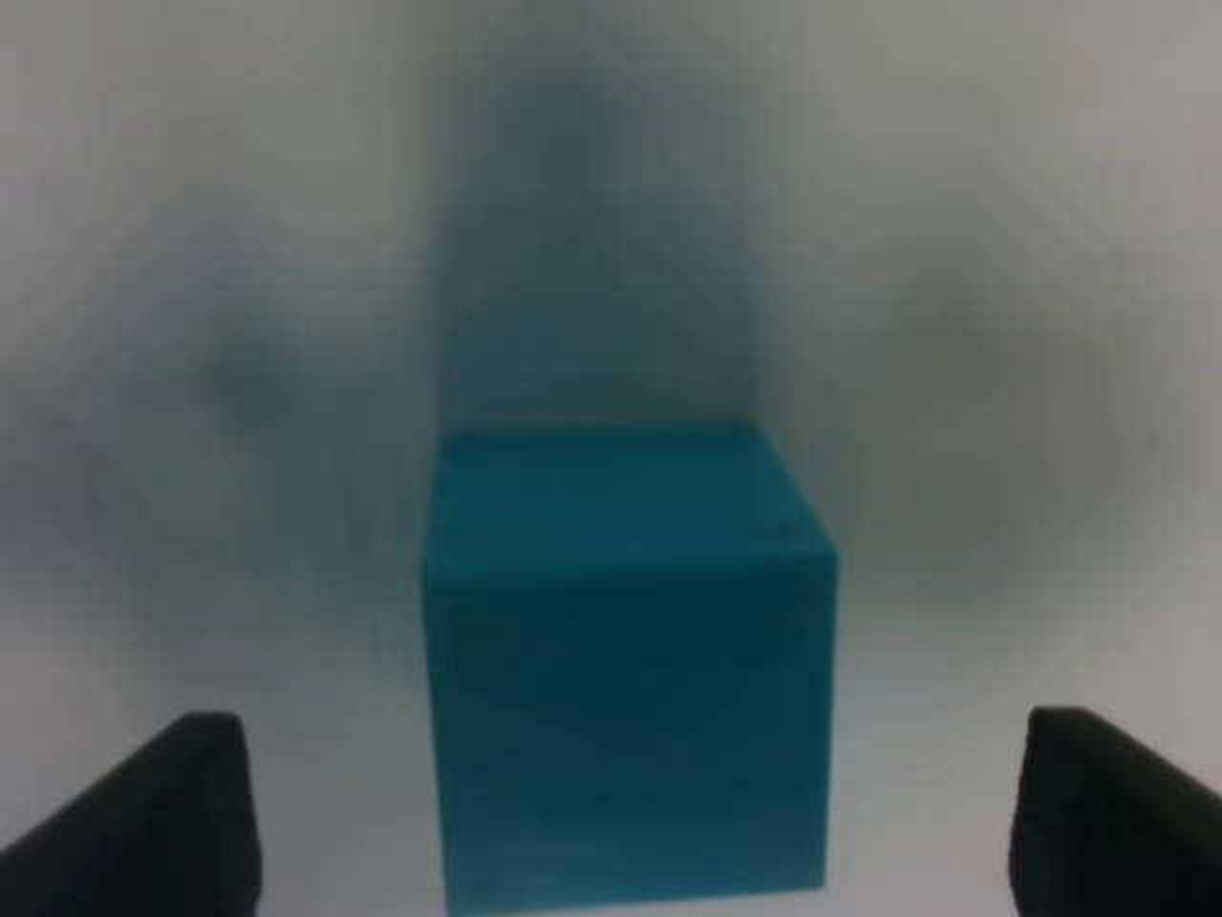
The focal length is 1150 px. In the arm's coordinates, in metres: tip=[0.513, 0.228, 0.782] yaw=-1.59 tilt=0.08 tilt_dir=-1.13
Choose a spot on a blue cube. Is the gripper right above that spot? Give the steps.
Blue cube: pixel (631, 671)
Where the gripper would land: (653, 748)
Offset right in the picture ~ -0.002 m
Offset up in the picture ~ 0.014 m
Picture right, in the arm's axes = (cos(yaw), sin(yaw)) = (cos(-1.59), sin(-1.59)) = (-0.019, -1.000)
Picture up, in the arm's axes = (-sin(yaw), cos(yaw)) = (1.000, -0.019)
Move = offset right * picture right + offset up * picture up = -0.002 * (-0.019, -1.000) + 0.014 * (1.000, -0.019) = (0.014, 0.002) m
New position = tip + move = (0.513, 0.228) + (0.014, 0.002) = (0.527, 0.230) m
Distance to move = sqrt(0.014**2 + 0.002**2) = 0.014 m
Lined up (within 0.02 m)? 0.014 < 0.02, so yes
